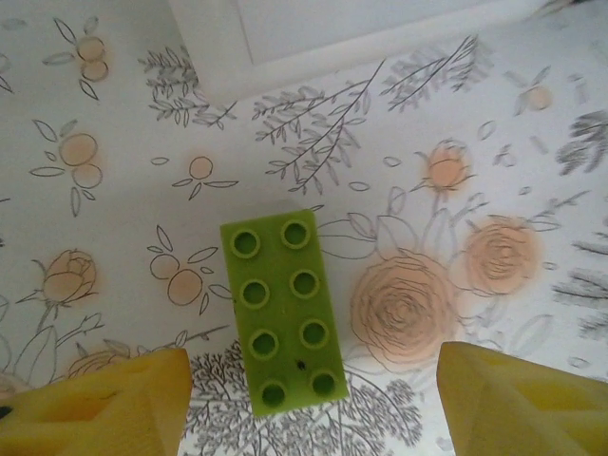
> Camera frame question: should the TCP go up or down to point at the lime green lego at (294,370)?
down
> Estimate how far the lime green lego sits to the left or right of the gripper tips. [cm] Leave out the unit. Use signs: + is right.
-0.6
> Along the approach direction, how far must the gripper still advance to reach the lime green lego (cm)? Leave out the unit.
1.7
